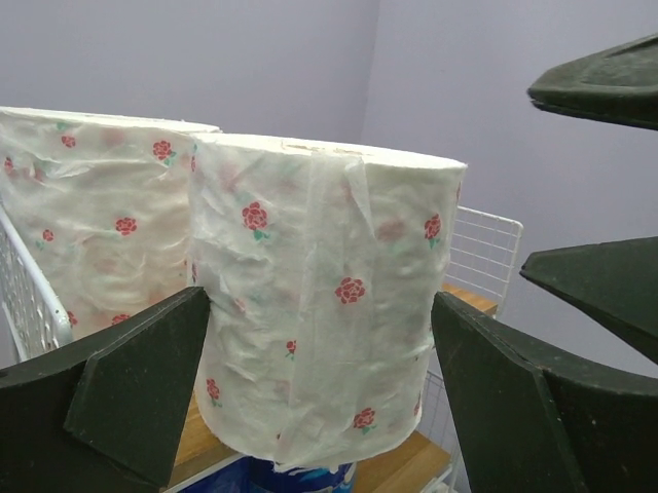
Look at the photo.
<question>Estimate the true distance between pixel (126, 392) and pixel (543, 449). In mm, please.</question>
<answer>86 mm.</answer>
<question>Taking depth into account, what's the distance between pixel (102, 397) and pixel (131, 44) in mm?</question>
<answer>427 mm.</answer>
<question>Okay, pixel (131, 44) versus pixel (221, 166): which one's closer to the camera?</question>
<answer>Pixel (221, 166).</answer>
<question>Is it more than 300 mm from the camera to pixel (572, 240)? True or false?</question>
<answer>True.</answer>
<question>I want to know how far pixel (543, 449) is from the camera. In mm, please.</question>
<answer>79 mm.</answer>
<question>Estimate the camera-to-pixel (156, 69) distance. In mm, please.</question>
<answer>418 mm.</answer>
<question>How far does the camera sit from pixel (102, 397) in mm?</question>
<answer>74 mm.</answer>
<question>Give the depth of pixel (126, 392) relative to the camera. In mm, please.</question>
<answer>84 mm.</answer>
